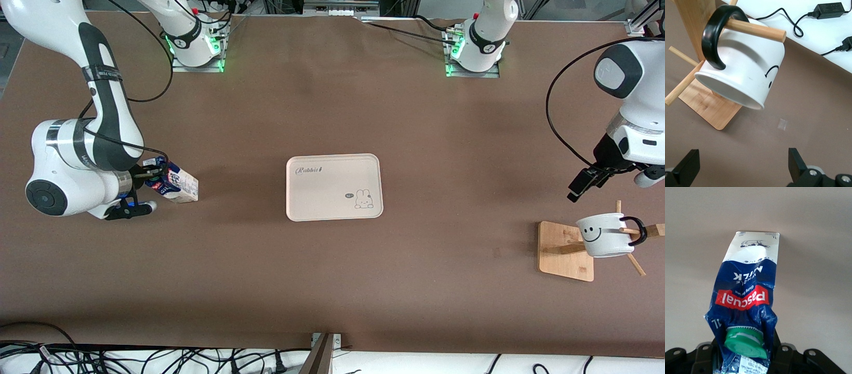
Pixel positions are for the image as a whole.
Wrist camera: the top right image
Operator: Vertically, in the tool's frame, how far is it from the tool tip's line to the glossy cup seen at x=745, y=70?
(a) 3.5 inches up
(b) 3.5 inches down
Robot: a
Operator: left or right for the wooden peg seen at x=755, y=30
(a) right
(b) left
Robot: a
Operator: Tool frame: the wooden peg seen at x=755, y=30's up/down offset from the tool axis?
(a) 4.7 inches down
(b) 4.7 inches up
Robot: b
